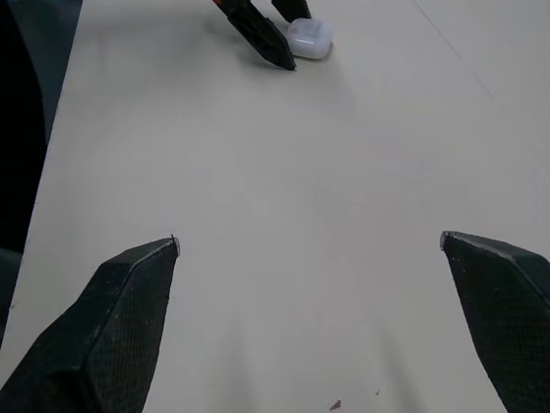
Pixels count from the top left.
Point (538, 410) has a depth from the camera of 6.5 centimeters.
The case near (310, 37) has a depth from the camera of 36.3 centimeters.
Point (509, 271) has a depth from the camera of 7.2 centimeters.
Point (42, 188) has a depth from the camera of 27.3 centimeters.
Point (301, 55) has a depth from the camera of 36.7 centimeters.
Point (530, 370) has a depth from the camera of 6.6 centimeters.
